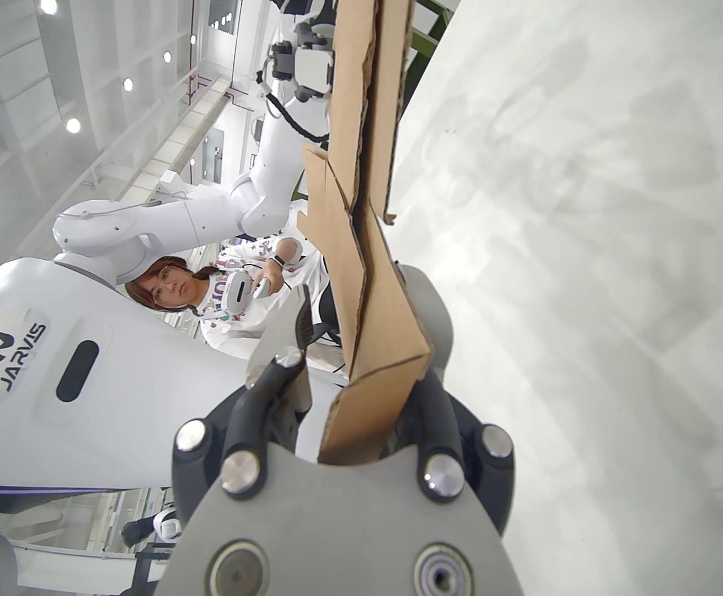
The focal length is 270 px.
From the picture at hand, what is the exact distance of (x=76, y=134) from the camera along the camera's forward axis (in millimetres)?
3907

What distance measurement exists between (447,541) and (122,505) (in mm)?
5600

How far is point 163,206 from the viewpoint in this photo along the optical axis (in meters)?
0.475

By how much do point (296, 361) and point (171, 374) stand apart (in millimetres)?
372

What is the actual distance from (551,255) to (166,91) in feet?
25.637

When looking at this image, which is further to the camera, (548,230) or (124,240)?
(124,240)

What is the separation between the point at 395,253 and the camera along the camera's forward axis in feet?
1.562

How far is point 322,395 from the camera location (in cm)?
51.9

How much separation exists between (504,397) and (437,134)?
380mm

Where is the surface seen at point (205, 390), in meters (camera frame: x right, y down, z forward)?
(-0.213, 0.156, 0.383)

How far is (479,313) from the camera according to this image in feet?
0.917

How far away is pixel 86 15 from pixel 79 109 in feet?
4.429

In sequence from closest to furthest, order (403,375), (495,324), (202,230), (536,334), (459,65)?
(403,375) → (536,334) → (495,324) → (459,65) → (202,230)

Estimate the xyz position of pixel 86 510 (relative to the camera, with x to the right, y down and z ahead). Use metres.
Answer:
(-3.767, 3.245, 3.324)

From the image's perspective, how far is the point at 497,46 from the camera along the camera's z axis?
0.309 meters

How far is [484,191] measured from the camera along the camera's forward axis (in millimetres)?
300

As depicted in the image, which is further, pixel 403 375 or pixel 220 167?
pixel 220 167

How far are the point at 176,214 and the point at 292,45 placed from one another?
1.281 ft

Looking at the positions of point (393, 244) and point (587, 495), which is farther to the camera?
point (393, 244)

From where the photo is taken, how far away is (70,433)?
0.258 metres

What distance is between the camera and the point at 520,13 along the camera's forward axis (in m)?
0.277

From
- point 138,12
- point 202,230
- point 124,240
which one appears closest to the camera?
point 124,240

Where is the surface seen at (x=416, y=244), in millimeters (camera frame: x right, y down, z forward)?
(100, -62, 420)
